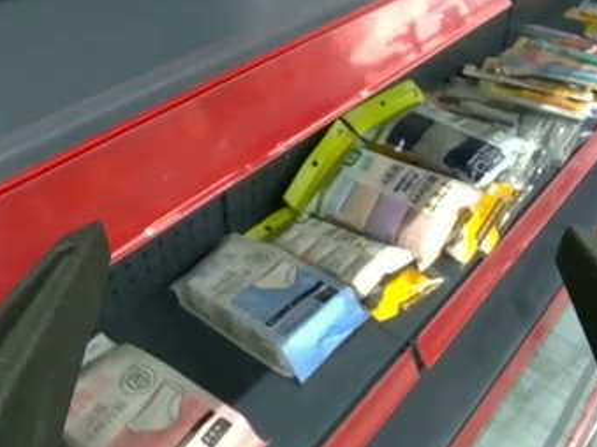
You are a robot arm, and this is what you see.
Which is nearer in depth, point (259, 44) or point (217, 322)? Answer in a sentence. The closer one is point (259, 44).
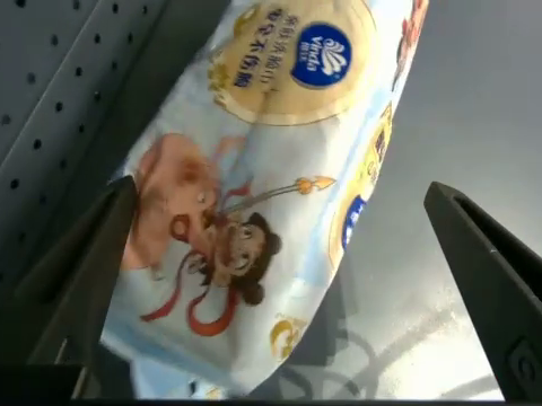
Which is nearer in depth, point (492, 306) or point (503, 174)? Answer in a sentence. The closer one is point (492, 306).
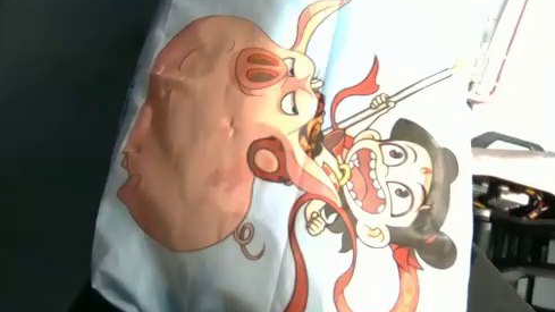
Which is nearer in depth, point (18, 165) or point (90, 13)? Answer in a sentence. The closer one is point (18, 165).
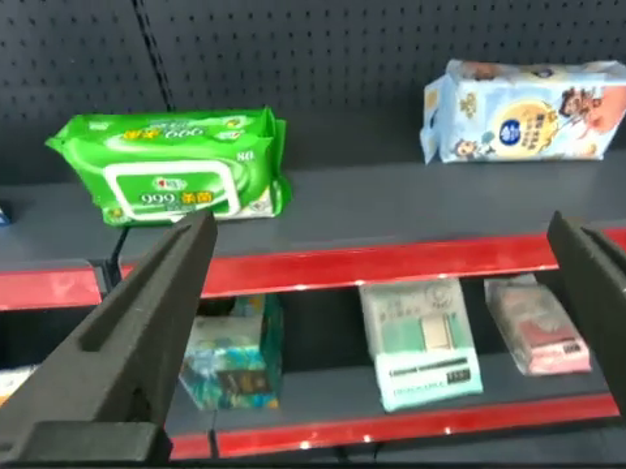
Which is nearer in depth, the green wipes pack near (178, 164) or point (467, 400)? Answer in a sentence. The closer one is the green wipes pack near (178, 164).
